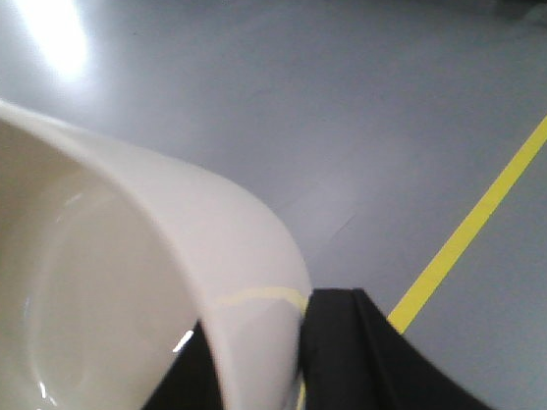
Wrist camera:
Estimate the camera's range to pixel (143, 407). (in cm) ~7.7 cm
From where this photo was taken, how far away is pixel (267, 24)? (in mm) ~2483 mm
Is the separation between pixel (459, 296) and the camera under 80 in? Yes
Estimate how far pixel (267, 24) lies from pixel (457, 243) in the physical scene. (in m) ~1.624 m
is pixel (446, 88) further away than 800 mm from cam Yes
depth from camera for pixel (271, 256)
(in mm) ~122 mm
